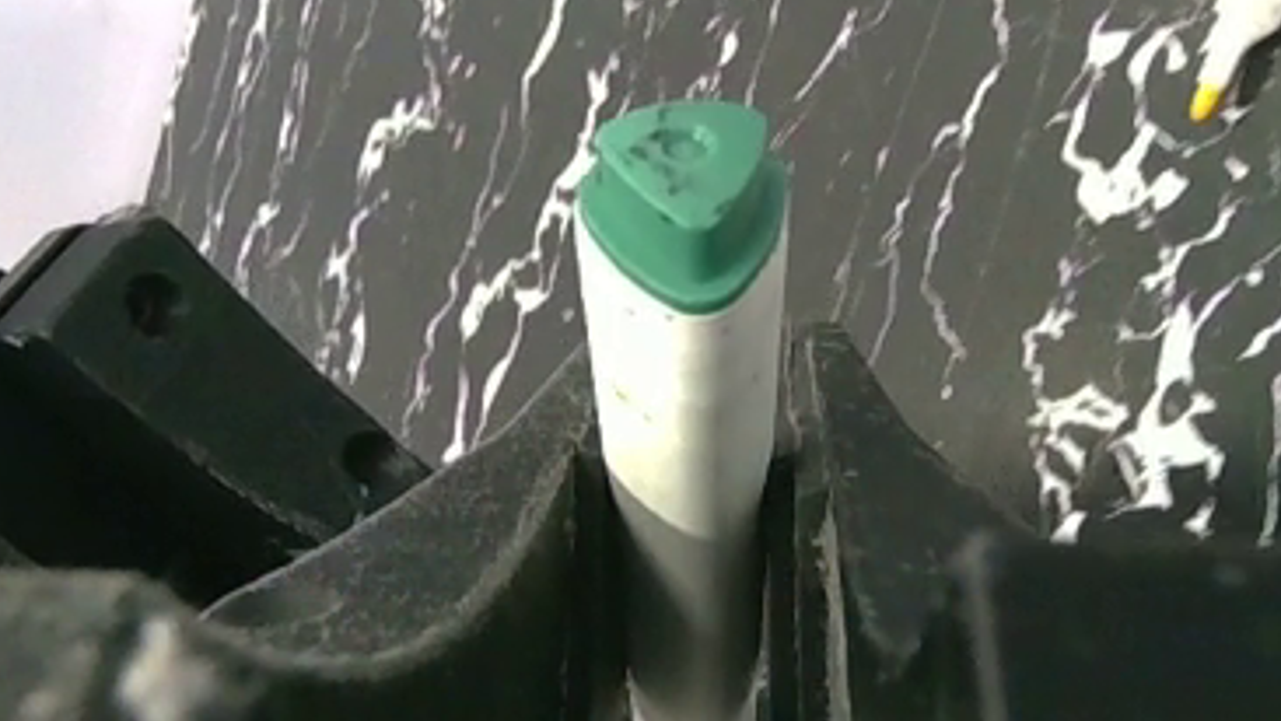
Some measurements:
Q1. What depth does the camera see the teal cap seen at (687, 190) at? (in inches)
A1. 3.5 in

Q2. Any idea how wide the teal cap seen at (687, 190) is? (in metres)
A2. 0.014 m

